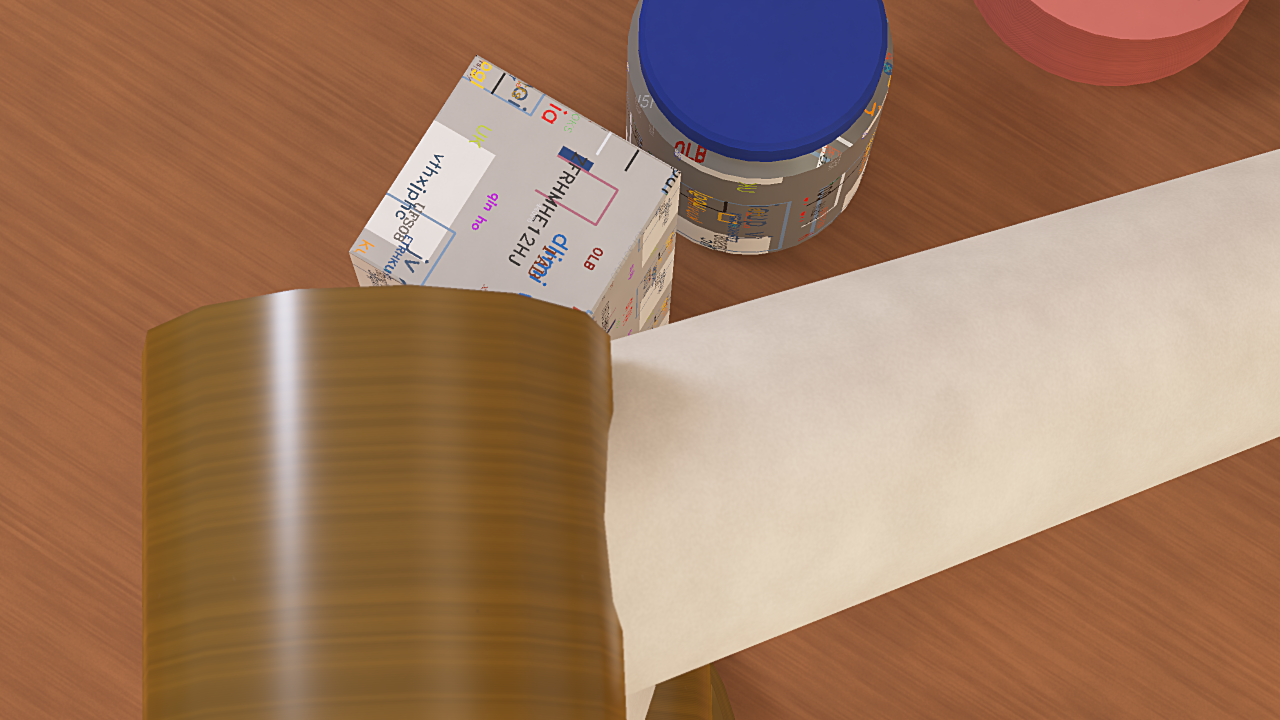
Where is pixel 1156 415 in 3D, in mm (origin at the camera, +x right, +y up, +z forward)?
(125, -13, 681)

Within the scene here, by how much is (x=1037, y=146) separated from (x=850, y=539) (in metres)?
0.413

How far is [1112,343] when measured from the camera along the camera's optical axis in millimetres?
669

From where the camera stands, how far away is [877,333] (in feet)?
2.076

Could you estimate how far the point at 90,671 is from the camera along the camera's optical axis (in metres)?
0.952

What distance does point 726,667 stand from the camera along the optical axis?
3.133 feet

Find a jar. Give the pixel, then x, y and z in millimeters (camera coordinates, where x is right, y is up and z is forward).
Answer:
[758, 111], at (37, 78, 881)

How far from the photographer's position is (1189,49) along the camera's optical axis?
0.982m

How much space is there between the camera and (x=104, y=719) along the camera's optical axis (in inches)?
37.34

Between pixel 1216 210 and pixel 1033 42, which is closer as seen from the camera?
pixel 1216 210

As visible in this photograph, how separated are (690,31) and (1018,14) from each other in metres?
0.149

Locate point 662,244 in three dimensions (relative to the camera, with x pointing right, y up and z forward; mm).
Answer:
(7, 35, 852)

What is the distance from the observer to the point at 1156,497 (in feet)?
3.183

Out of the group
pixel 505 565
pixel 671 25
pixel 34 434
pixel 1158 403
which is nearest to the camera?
pixel 505 565

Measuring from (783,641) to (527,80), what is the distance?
0.219 meters

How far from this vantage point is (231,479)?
1.765ft

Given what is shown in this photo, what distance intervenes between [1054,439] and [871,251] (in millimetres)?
340

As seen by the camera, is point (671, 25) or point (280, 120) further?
point (280, 120)
